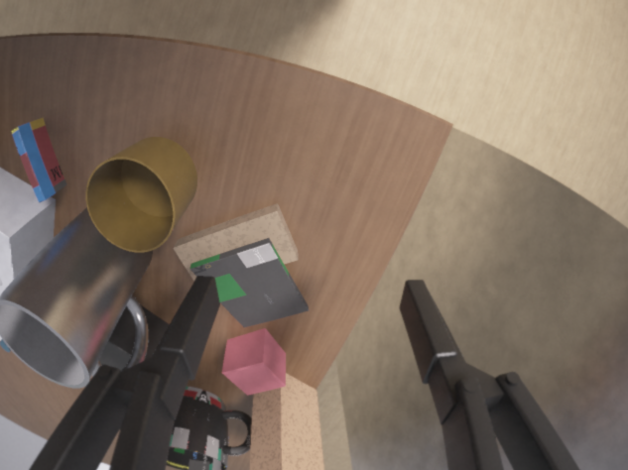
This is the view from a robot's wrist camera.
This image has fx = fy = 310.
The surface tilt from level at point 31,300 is 90 deg.
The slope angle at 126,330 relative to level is 90 deg.
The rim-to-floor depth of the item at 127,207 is 0.040 meters.
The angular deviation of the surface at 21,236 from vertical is 0 deg.
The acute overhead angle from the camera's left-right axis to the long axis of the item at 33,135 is 80 deg.
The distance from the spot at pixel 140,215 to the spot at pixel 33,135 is 0.097 meters.
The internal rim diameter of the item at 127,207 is 0.052 meters.
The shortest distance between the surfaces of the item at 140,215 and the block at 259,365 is 0.116 meters.
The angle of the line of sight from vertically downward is 30 deg.
